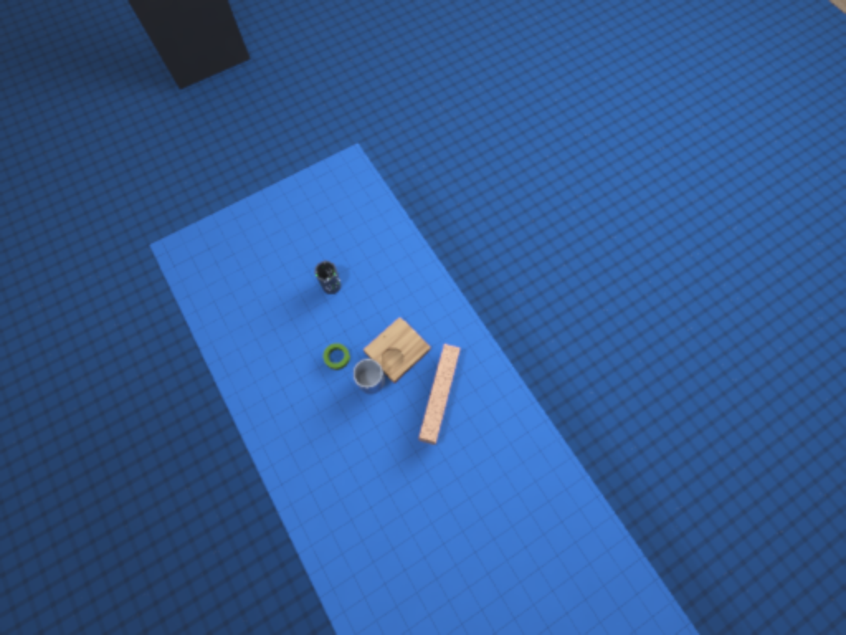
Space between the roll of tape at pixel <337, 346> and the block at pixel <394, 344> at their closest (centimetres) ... 3
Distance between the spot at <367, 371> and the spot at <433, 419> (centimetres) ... 16
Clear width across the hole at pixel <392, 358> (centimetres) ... 4
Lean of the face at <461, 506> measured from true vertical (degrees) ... 90
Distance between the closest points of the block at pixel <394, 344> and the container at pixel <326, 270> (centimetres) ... 13
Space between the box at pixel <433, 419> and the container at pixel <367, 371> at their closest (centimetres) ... 9
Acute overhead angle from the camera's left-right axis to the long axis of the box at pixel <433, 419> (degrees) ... 75
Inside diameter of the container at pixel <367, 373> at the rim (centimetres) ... 5
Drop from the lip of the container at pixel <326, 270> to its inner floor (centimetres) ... 7
